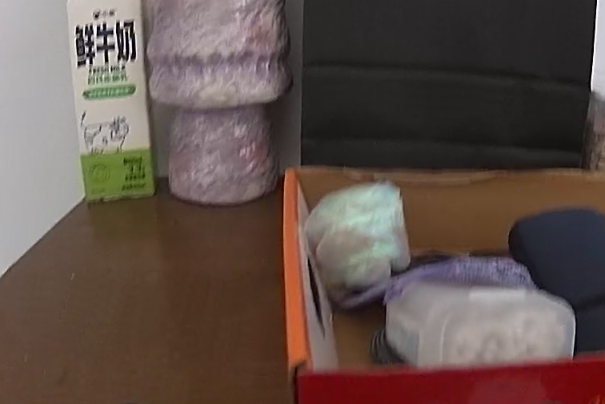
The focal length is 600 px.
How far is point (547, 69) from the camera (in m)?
0.485
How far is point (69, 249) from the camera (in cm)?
46.9
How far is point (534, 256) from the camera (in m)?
0.310
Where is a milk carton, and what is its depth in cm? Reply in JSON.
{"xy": [112, 82], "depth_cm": 52.3}
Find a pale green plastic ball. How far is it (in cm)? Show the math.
Location: (358, 232)
Endpoints: (342, 189), (377, 283)
Size in the image = sqrt((377 - 342)^2 + (283 - 189)^2) = 100 px
True size: about 6.0 cm
Distance = focal length * true size / size in the image = 600 * 6.0 / 100 = 36.0 cm
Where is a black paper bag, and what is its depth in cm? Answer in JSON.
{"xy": [448, 6], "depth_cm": 47.3}
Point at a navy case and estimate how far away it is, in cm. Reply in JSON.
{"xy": [592, 279], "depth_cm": 29.5}
